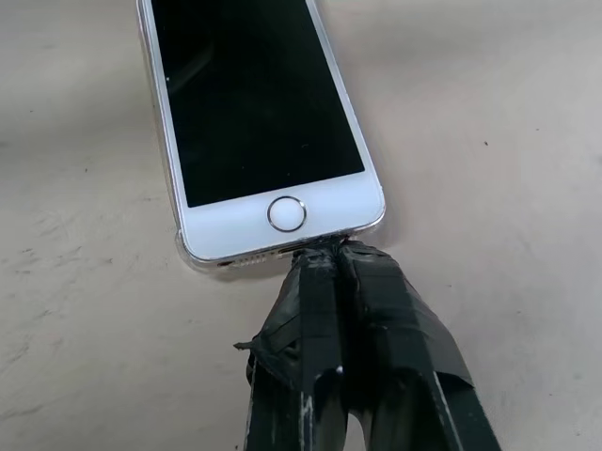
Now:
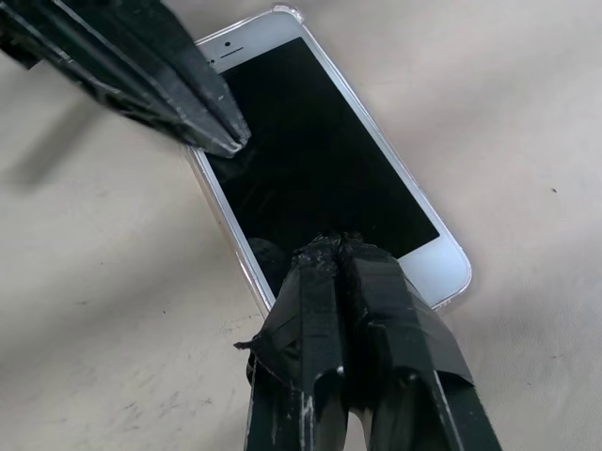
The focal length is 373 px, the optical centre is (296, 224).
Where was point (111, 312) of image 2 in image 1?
[30, 160]
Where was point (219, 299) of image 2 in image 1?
[146, 170]
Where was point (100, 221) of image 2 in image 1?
[41, 73]
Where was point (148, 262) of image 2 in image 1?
[82, 122]
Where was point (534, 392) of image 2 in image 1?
hidden
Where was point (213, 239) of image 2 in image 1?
[155, 115]
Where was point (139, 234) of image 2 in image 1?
[80, 95]
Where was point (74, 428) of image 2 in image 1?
out of view
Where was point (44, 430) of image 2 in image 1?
out of view
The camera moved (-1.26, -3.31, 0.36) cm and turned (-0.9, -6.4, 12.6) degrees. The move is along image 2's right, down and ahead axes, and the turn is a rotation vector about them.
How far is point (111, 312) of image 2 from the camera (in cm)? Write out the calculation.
In image 1: (30, 160)
Lens distortion: small
Corrected for the turn = (30, 160) rotated by (0.9, 6.4, -12.6) degrees = (80, 210)
Disparity in y = 210 - 312 = -102 px
Pixels from centre = 210 - 224 = -14 px
Depth = (focal length × move down - pixels from centre × move ahead) / disparity = (373 × (-3.31) - (-14) × 0.36) / (-102) = (-1234.63 - (-5.04)) / (-102) = -1229.59 / (-102) = 12.1 cm
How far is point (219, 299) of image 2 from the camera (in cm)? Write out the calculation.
In image 1: (146, 170)
Lens distortion: small
Corrected for the turn = (146, 170) rotated by (0.9, 6.4, -12.6) degrees = (184, 195)
Disparity in y = 195 - 299 = -104 px
Pixels from centre = 195 - 224 = -29 px
Depth = (focal length × move down - pixels from centre × move ahead) / disparity = (373 × (-3.31) - (-29) × 0.36) / (-104) = (-1234.63 - (-10.44)) / (-104) = -1224.19 / (-104) = 11.8 cm
